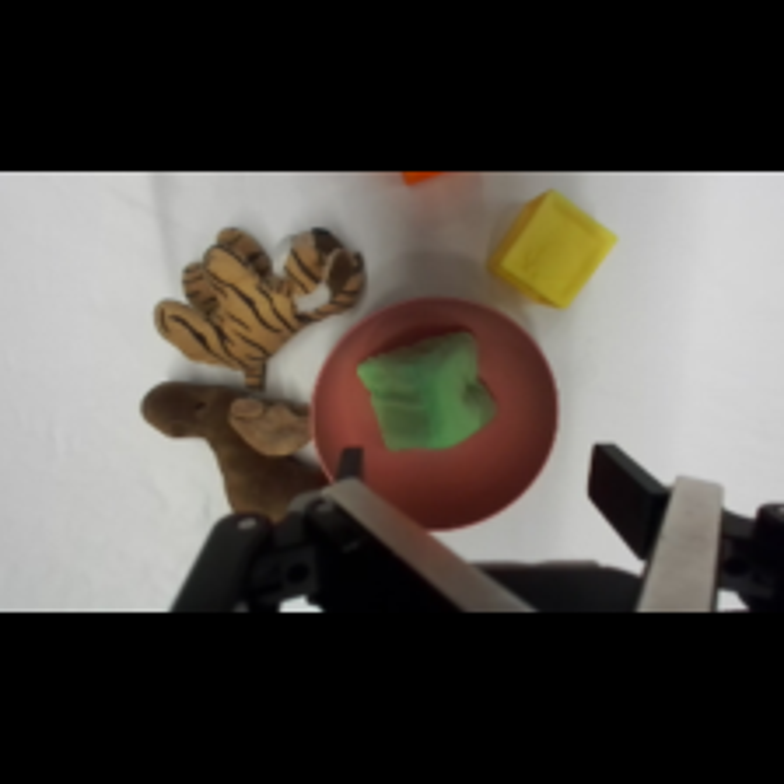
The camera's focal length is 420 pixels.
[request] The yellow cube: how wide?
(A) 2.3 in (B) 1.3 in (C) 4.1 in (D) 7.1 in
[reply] (A)
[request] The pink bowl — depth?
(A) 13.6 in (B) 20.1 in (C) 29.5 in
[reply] (A)
